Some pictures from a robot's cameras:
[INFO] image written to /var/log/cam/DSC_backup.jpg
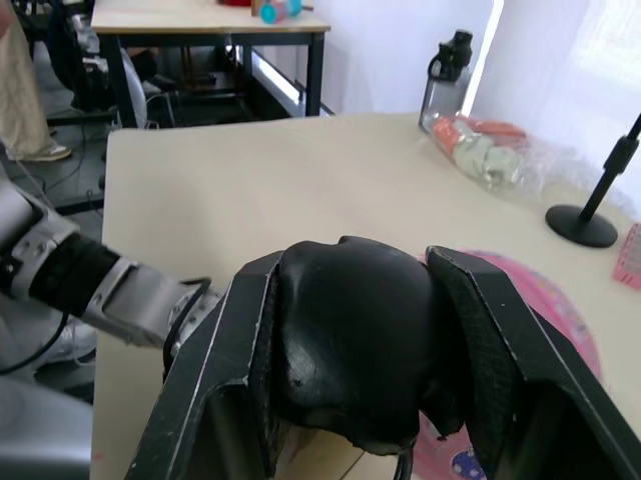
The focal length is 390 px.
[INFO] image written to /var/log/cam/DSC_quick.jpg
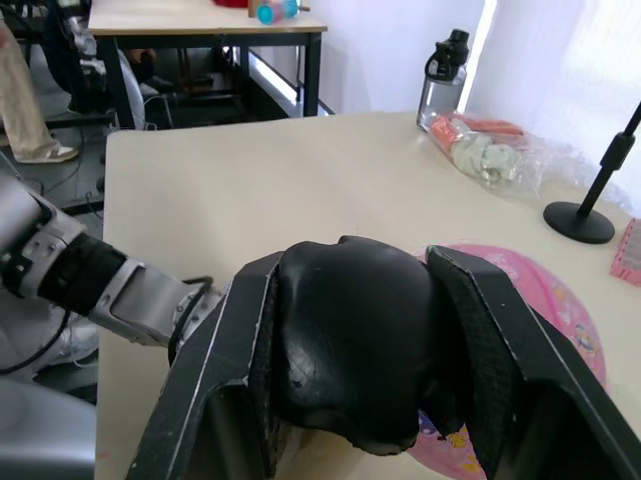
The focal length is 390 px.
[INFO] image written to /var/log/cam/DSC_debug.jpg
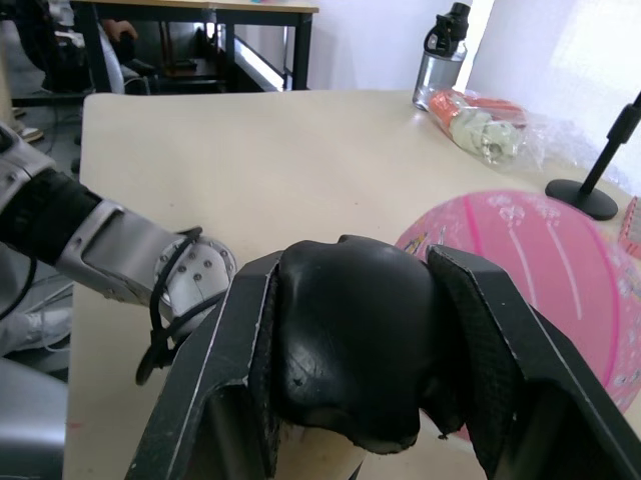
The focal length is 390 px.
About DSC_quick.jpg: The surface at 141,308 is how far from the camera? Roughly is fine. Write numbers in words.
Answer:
Three hundred twelve millimetres.
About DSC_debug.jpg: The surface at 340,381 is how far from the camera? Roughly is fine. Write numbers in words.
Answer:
Sixty-three millimetres.
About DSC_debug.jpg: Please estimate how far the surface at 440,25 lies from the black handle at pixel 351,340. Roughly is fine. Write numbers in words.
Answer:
Eight hundred sixty millimetres.
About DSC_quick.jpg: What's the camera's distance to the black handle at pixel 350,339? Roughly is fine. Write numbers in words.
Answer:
Sixty-seven millimetres.
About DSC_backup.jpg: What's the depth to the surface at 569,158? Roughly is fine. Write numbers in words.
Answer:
Six hundred fifty-five millimetres.
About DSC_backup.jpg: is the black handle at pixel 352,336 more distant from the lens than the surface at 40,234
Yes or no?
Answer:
No.
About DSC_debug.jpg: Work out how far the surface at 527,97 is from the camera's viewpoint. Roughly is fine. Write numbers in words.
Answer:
Eight hundred fifty-two millimetres.
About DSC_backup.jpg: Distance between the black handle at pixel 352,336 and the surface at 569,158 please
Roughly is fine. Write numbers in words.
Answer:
Seven hundred forty millimetres.
